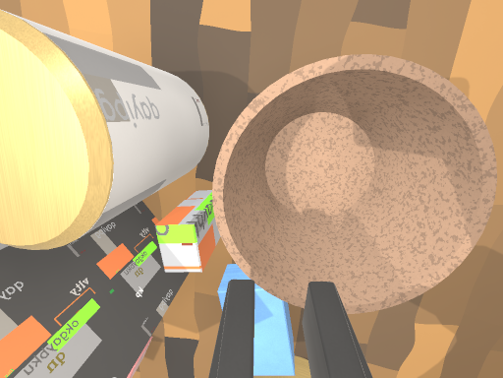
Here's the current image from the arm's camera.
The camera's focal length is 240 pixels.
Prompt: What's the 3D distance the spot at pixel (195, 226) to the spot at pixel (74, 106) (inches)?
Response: 3.0

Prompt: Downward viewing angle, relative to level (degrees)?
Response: 72

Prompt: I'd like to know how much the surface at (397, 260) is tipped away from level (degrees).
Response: 81

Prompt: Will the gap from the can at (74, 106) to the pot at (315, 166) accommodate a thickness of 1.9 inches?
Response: no

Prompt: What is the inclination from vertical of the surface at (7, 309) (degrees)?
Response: 0

